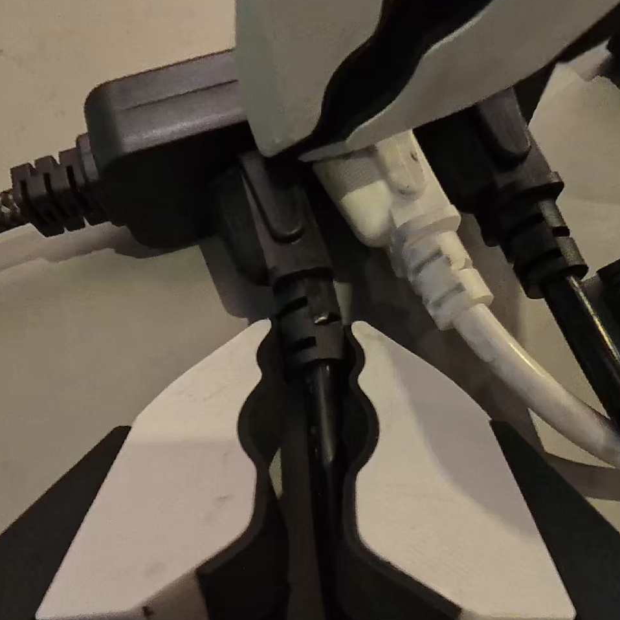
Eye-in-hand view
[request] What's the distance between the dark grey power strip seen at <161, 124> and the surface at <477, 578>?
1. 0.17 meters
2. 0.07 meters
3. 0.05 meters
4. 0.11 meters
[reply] 4.
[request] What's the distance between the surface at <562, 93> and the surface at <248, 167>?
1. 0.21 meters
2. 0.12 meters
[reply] 2.
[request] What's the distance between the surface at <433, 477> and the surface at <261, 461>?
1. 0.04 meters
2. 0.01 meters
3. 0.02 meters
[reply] 1.
